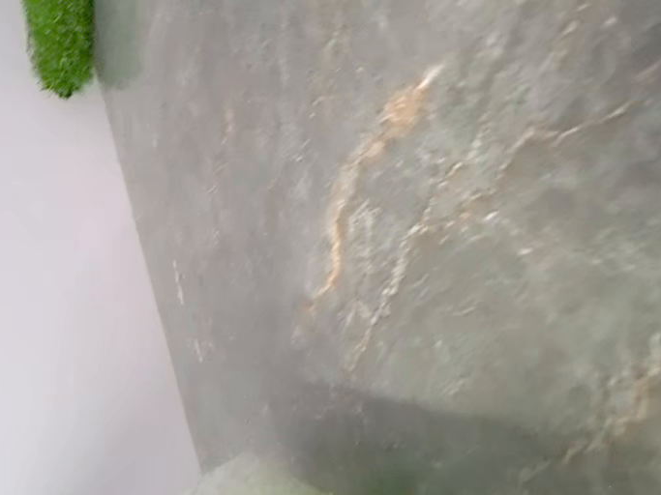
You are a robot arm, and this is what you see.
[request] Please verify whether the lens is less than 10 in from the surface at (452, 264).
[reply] yep
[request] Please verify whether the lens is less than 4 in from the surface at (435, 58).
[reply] nope
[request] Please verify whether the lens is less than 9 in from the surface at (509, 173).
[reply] yep
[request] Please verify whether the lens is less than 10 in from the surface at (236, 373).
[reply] nope
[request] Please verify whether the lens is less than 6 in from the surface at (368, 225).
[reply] nope
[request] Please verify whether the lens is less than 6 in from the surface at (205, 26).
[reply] nope
